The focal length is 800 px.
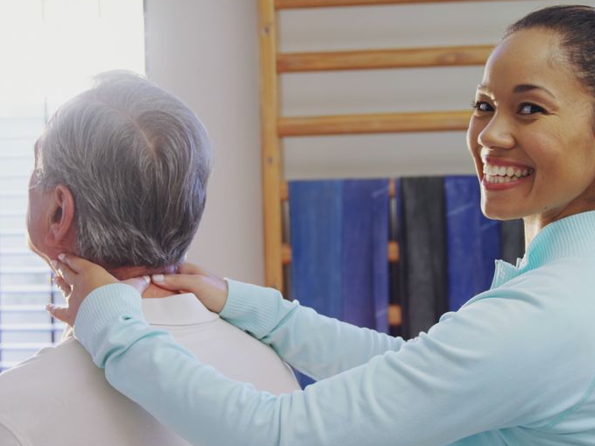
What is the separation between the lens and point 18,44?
2293mm

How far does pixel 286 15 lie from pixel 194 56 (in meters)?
0.26

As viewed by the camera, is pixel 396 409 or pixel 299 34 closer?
pixel 396 409

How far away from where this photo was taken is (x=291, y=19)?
81.5 inches

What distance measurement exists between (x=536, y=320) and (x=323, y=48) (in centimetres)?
136

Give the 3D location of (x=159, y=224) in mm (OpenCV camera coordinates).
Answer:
(-170, 2, 984)

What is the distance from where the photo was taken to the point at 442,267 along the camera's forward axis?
1970 millimetres

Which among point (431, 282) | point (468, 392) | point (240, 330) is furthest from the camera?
point (431, 282)

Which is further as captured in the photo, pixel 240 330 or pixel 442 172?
pixel 442 172

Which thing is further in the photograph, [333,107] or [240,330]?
[333,107]

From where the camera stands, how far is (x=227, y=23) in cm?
211

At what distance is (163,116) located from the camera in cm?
95

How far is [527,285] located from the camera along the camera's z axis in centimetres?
87

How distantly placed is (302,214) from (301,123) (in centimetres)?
22

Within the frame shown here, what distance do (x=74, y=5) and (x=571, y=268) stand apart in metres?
1.81

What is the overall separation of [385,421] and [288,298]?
4.07 ft

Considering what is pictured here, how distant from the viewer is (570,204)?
1008 mm

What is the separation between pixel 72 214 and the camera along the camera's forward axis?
3.15ft

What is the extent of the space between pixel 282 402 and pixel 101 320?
0.22 m

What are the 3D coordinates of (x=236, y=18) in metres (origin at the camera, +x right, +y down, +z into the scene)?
(-0.16, -0.54, 2.11)

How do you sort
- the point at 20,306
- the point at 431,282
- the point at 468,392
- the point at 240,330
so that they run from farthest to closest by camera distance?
the point at 20,306 → the point at 431,282 → the point at 240,330 → the point at 468,392

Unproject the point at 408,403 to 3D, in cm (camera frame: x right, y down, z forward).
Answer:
(11, 19, 83)

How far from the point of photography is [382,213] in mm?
1967
